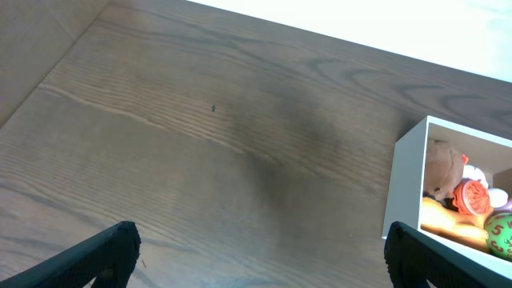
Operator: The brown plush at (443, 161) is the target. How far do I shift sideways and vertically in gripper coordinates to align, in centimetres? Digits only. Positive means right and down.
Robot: (28.0, 12.2)
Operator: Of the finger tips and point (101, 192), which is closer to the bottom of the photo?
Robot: the finger tips
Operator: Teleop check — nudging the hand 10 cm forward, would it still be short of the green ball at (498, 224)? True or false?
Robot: true
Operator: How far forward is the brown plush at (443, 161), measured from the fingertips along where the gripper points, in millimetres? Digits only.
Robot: 268
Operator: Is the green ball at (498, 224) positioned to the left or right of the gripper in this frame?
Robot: right
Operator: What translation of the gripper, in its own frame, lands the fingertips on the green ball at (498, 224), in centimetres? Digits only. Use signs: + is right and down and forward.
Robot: (33.8, 18.7, 20.5)
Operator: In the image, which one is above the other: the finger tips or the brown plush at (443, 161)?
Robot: the brown plush at (443, 161)
